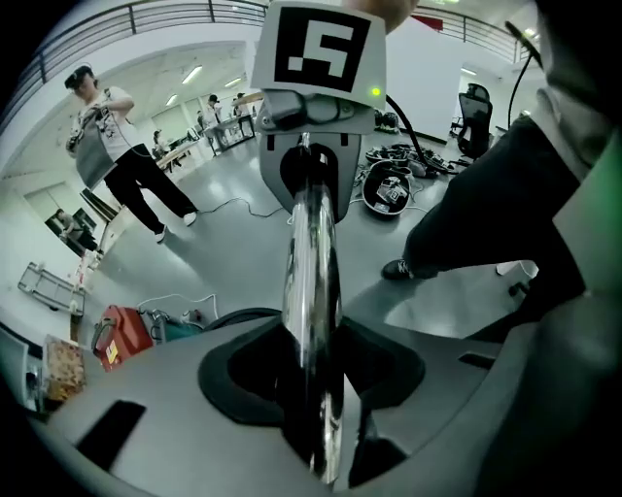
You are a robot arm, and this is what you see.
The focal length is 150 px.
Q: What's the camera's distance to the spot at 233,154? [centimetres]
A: 225.9 cm.
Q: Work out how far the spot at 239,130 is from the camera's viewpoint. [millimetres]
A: 2932 mm.
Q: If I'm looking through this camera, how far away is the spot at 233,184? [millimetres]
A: 1436 mm.
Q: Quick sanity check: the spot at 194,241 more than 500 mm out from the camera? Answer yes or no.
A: Yes.
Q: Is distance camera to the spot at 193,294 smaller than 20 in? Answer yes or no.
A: No.
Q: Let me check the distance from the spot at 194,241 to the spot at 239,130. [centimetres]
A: 356.9 cm.
